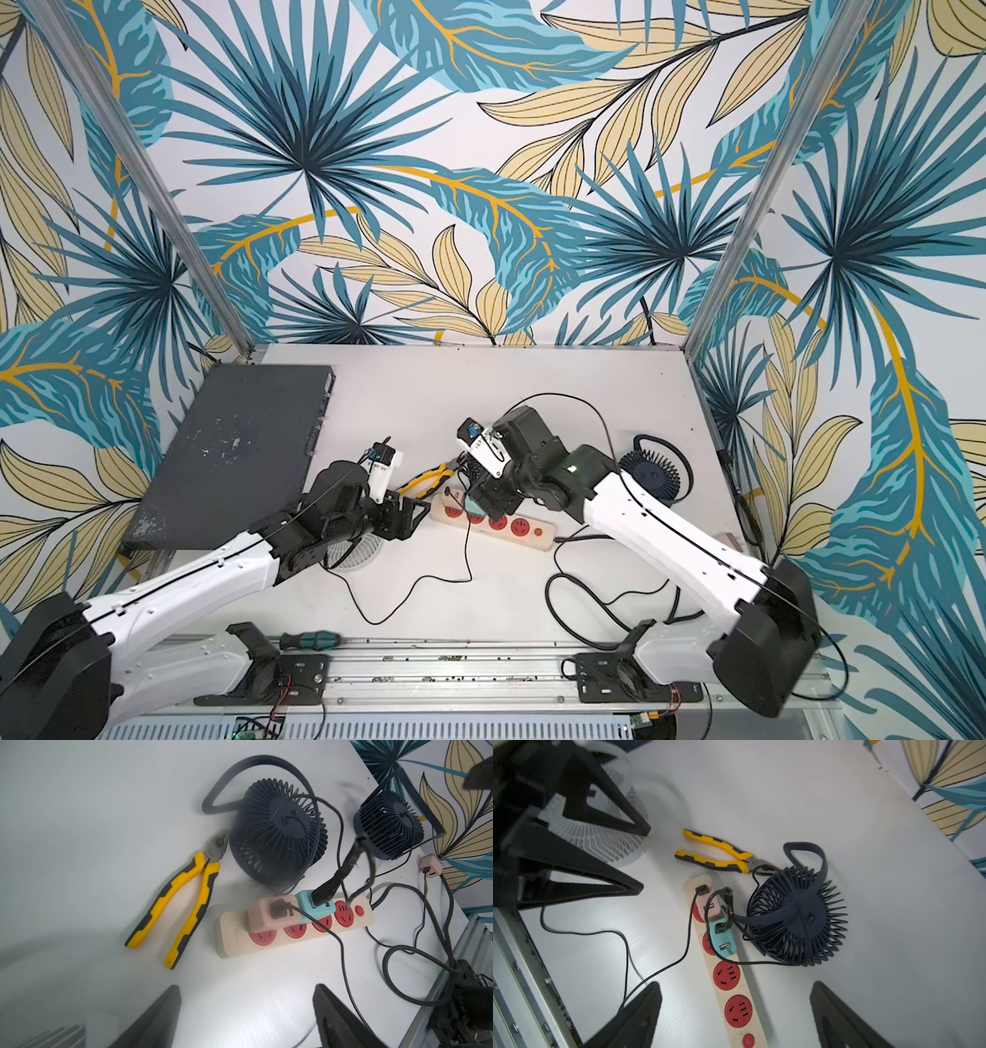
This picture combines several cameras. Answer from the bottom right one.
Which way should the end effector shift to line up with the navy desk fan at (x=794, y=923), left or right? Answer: right
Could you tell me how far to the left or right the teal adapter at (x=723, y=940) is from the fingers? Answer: 1.5 centimeters left
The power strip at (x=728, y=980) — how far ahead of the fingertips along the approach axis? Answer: 9.8 centimeters
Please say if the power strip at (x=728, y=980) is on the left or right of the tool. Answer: left
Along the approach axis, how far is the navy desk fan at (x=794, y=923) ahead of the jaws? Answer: 12.2 centimeters
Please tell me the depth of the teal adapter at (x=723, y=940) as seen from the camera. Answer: 19.9 centimeters
